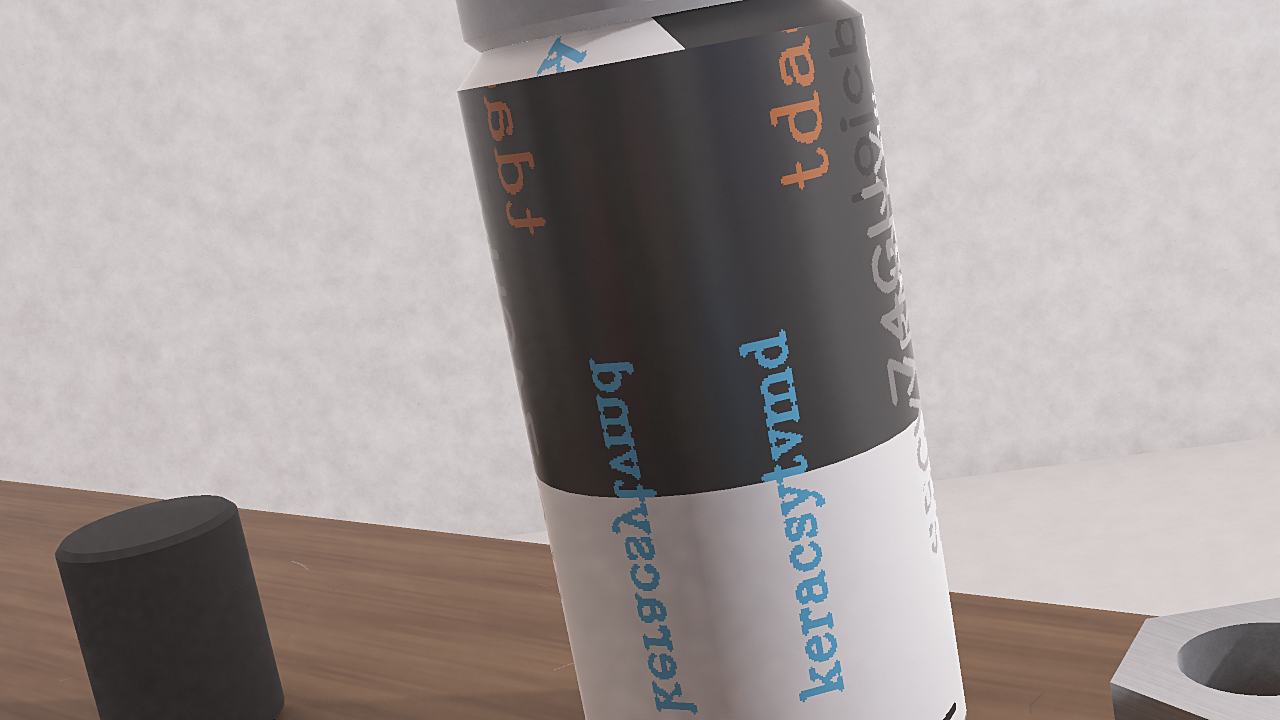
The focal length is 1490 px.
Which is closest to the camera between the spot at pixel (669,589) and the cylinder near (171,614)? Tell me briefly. the spot at pixel (669,589)
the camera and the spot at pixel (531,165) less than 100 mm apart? No
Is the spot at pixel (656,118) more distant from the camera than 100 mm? Yes
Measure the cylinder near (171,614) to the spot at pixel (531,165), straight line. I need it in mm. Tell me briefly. 134 mm or so.
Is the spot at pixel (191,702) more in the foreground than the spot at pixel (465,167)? Yes
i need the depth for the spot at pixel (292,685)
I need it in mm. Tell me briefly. 325 mm or so.
